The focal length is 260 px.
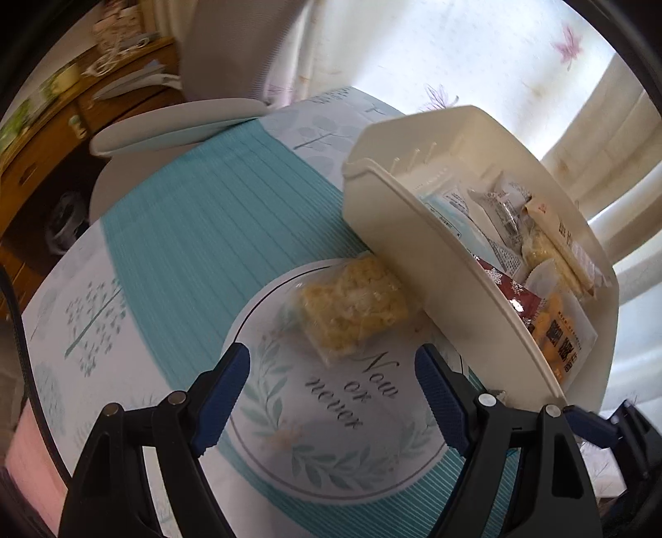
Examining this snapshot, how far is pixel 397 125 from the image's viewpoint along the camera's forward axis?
18.3cm

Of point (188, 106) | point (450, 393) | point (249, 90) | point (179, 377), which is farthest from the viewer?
point (249, 90)

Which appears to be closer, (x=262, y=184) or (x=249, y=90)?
(x=262, y=184)

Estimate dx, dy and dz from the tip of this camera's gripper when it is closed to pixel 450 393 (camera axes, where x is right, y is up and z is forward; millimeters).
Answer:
(43, -5, -55)

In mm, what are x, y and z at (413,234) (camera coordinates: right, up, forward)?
(55, 30, 158)

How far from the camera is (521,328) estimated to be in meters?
0.118

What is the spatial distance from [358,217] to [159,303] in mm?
184

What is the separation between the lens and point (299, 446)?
0.157 meters

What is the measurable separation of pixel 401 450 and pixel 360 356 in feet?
0.284

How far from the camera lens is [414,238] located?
16.1 cm

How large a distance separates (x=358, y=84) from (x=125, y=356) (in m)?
0.504

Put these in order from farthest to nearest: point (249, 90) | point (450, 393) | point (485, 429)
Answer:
point (249, 90), point (450, 393), point (485, 429)

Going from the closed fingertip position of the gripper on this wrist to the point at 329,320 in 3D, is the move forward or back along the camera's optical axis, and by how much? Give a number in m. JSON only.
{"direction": "forward", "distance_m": 0.040}

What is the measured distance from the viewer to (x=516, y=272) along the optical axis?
0.193m

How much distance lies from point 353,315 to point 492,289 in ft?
0.304

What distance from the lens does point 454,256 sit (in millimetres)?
138

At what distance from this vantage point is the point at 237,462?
0.145 m

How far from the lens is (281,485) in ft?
0.465

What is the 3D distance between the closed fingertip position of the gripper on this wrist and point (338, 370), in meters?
0.062

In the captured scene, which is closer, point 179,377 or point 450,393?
point 450,393

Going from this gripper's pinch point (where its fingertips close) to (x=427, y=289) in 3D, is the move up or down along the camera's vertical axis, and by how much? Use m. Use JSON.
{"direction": "up", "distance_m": 0.029}

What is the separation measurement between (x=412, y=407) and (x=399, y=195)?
0.515 feet

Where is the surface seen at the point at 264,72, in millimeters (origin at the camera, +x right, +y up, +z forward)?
(-108, 346, 307)

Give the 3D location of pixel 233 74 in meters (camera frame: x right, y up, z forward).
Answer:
(-0.187, 0.400, 0.347)

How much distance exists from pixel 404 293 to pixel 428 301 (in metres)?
0.025

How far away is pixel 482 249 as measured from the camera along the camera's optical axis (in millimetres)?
189

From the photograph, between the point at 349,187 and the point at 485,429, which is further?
the point at 349,187
